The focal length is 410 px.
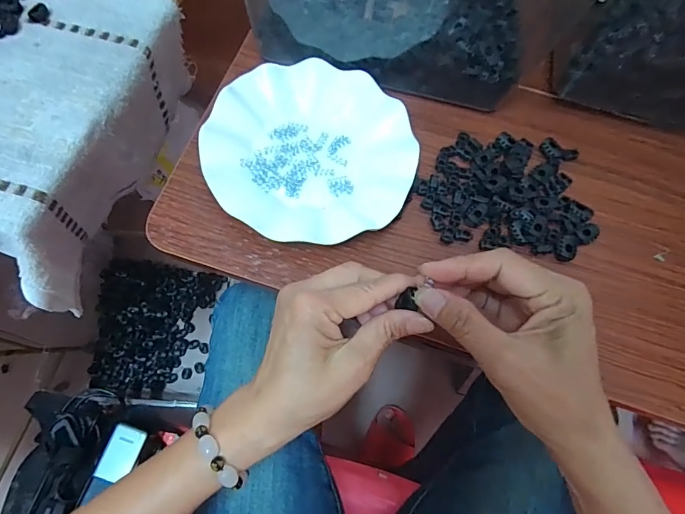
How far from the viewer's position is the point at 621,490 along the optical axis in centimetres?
22.8

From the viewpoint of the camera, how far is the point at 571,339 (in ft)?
0.74

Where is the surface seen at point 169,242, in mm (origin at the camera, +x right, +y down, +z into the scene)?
(-146, -12, 333)

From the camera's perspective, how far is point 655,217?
39.6cm

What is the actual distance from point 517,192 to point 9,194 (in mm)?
459

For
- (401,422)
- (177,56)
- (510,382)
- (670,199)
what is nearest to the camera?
(510,382)

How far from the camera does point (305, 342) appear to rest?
0.781 ft

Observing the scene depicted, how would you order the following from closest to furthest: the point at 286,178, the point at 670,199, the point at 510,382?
the point at 510,382
the point at 286,178
the point at 670,199

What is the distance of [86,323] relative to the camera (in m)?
0.75

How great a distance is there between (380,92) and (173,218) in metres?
0.22

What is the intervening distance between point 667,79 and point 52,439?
0.81 metres

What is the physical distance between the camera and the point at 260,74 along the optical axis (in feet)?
1.25

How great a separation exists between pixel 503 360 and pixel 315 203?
0.653ft

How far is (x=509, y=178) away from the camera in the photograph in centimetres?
38.1

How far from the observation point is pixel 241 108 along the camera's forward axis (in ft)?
1.22

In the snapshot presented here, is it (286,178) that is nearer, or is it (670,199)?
(286,178)

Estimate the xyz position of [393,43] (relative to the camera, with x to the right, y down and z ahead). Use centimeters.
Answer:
(4.7, -20.4, 39.7)

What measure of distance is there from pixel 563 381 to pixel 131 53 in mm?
493

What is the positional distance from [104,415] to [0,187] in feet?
1.18

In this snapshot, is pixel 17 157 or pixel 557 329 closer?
pixel 557 329

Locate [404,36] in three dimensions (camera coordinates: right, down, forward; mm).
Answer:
(58, -213, 400)

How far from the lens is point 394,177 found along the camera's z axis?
0.36 metres
